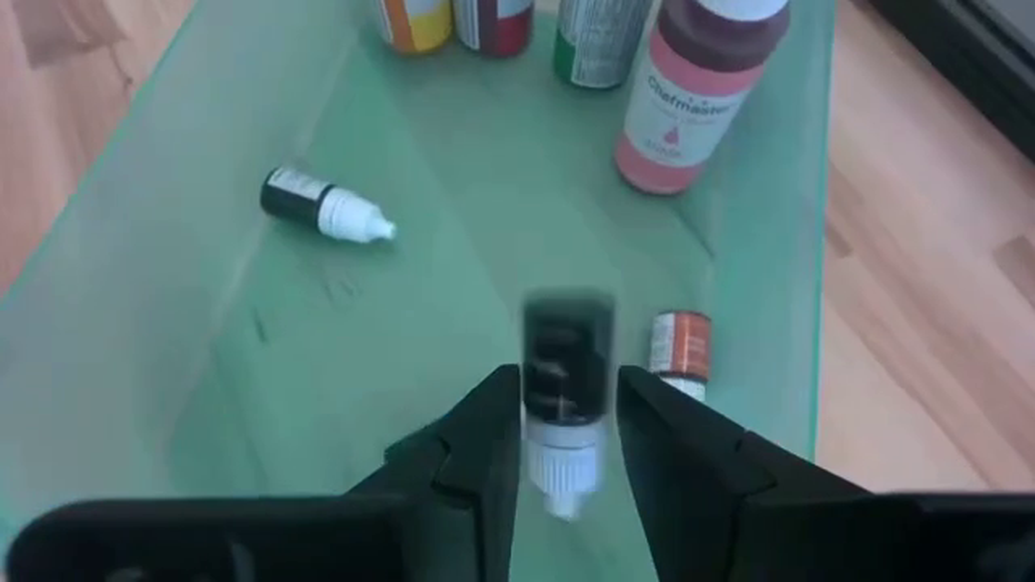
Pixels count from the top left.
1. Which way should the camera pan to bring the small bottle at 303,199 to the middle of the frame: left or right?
left
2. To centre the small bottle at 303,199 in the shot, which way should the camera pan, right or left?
left
